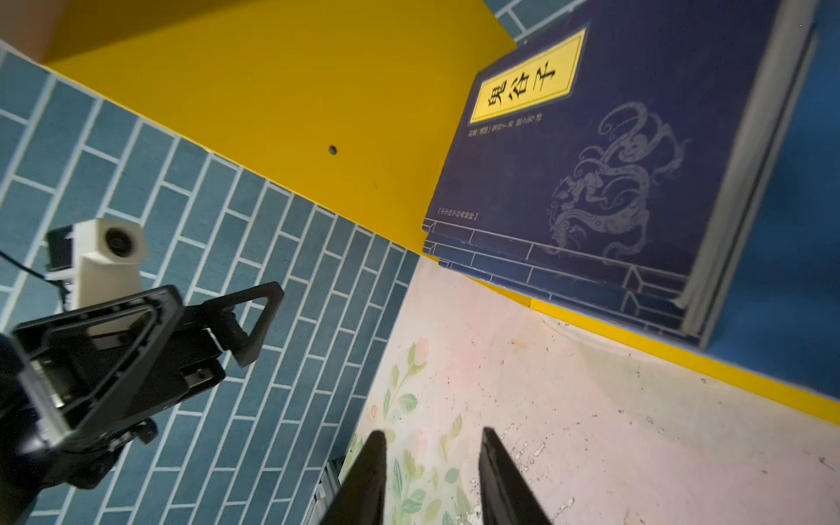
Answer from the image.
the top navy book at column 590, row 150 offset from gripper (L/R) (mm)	right: 82
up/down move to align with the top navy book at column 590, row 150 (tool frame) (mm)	up: 72
